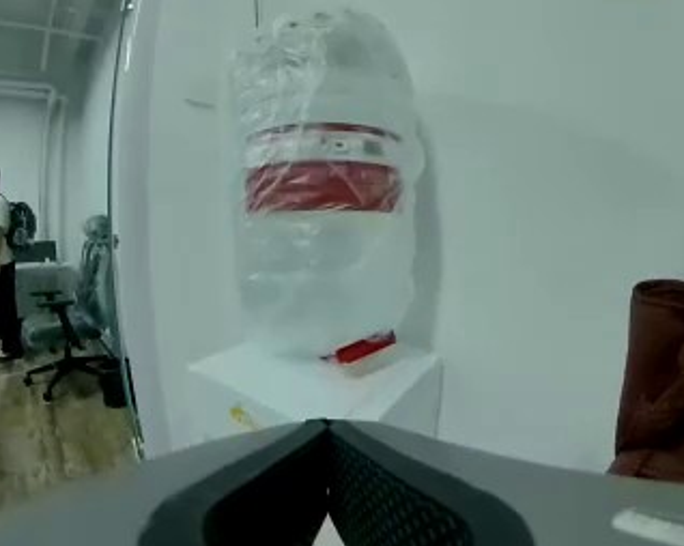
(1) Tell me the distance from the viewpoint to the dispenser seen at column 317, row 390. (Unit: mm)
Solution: roughly 371 mm
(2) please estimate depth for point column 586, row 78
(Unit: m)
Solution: roughly 0.332 m
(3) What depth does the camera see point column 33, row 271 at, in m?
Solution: roughly 2.620 m
